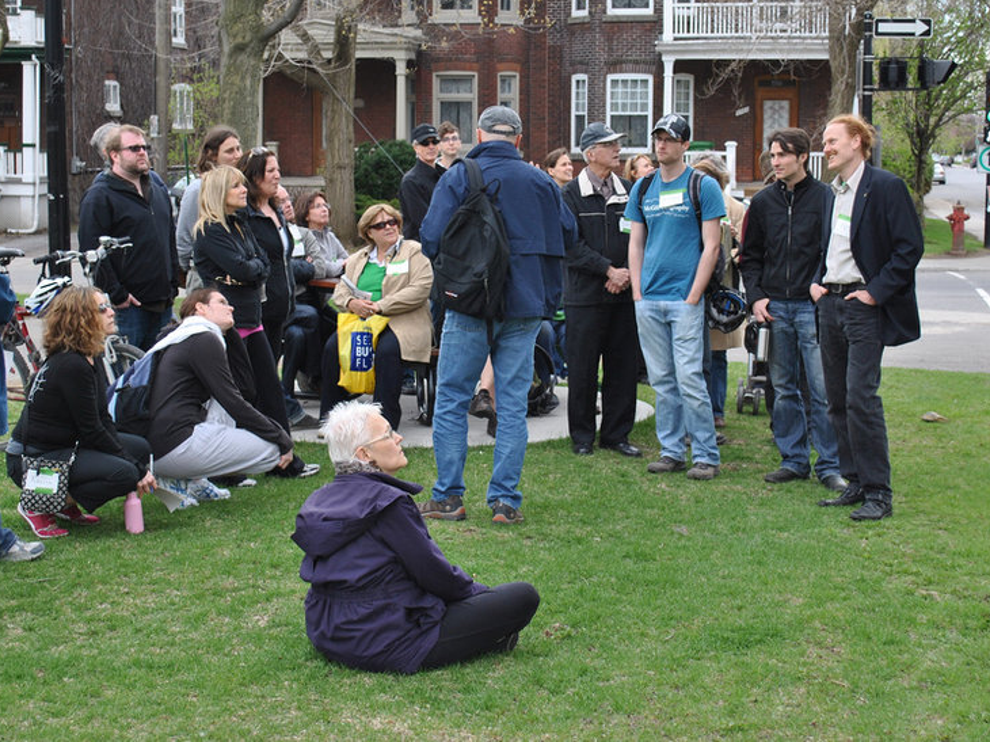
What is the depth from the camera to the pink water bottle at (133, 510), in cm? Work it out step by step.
Edges: (131, 492), (135, 534)
Physical size across the line of sight ≈ 21.0 cm
Apparent size = sqrt((135 - 131)^2 + (534 - 492)^2) = 42 px
Focal length ≈ 1280 px
Distance = focal length * physical size / apparent size = 1280 * 21.0 / 42 = 640.0 cm
